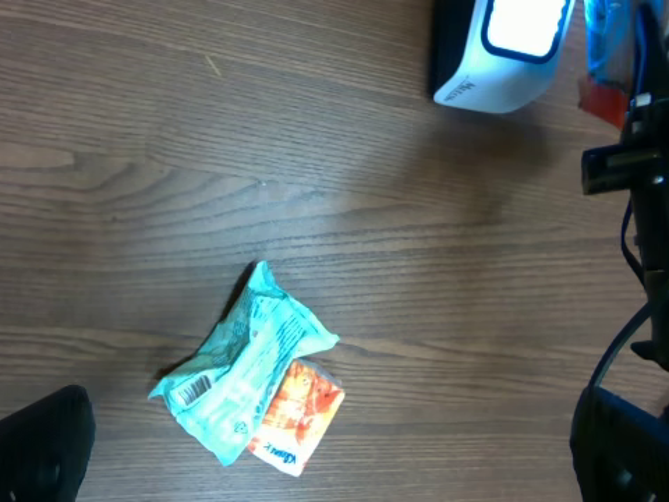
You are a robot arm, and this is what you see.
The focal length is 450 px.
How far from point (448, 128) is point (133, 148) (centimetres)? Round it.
27 cm.
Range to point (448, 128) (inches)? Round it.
16 in.
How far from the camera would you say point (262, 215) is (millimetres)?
357 mm.
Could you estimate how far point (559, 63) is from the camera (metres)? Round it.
0.45 m.
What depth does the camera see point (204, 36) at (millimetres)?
342 mm.
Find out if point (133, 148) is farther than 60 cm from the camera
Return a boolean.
False
